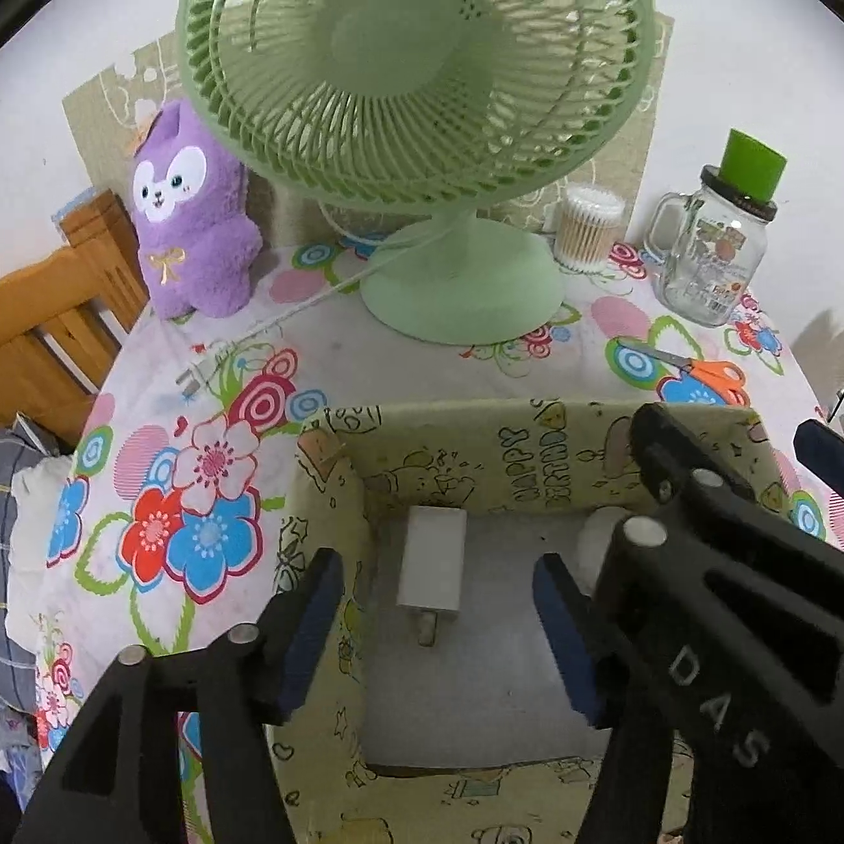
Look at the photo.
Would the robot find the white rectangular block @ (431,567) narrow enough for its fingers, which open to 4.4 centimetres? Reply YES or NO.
YES.
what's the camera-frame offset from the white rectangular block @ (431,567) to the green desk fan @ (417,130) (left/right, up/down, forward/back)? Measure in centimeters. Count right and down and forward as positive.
[-0.6, -17.8, -3.9]
